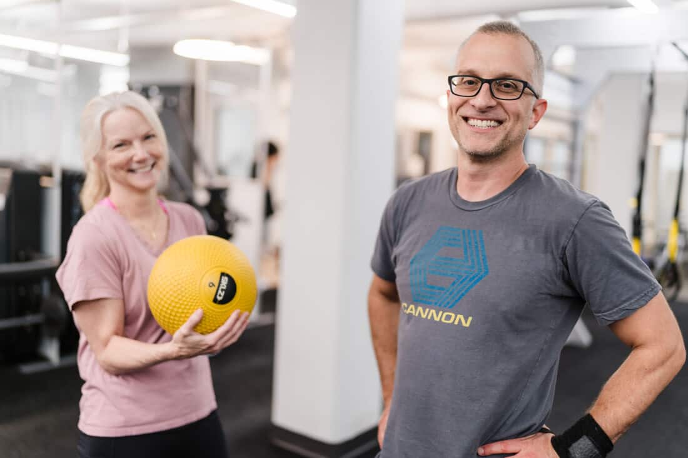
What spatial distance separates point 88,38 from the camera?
6098mm

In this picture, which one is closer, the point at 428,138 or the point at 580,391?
the point at 580,391

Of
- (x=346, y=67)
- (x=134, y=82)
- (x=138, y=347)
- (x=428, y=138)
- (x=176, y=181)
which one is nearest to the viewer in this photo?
(x=138, y=347)

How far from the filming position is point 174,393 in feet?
5.37

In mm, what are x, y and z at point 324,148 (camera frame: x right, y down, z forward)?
(-103, -420, 3170)

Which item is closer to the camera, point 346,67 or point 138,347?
point 138,347

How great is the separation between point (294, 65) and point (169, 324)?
6.91 ft

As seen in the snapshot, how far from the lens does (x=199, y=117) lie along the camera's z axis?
906 cm

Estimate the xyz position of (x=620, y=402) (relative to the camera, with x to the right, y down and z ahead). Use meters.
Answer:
(0.55, 0.35, 1.22)

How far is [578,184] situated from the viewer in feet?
17.5

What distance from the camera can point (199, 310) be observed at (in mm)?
1436

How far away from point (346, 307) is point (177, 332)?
1812mm

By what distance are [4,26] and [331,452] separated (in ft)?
19.5

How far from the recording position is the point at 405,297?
1.45 m

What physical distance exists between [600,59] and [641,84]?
4.66 meters

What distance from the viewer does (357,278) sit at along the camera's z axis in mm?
3244

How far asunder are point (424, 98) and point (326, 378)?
8542 millimetres

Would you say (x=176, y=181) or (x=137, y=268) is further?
(x=176, y=181)

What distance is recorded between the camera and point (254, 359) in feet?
16.7

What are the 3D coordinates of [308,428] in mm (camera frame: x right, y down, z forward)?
(-192, 1085, 3301)

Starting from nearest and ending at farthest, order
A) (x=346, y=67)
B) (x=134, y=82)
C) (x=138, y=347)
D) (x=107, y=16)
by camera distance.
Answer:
(x=138, y=347), (x=346, y=67), (x=107, y=16), (x=134, y=82)

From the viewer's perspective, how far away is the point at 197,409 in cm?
169

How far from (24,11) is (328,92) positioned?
6.43 meters
